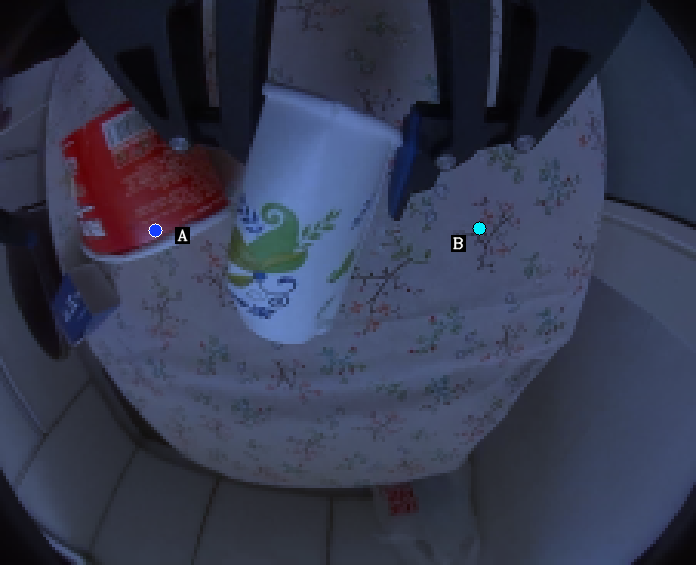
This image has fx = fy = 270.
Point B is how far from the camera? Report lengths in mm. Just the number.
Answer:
182
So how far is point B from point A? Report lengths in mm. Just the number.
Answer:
211
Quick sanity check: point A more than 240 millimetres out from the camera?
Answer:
No.
